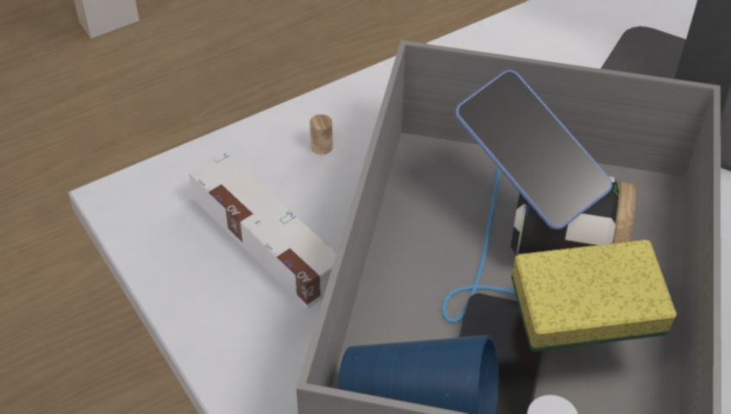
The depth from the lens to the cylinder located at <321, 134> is 109.3 cm.
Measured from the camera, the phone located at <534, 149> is 96.7 cm away.
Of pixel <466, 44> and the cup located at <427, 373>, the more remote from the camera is pixel <466, 44>.
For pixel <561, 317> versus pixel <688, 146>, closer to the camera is pixel <561, 317>.
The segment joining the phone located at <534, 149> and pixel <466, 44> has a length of 29.9 cm.
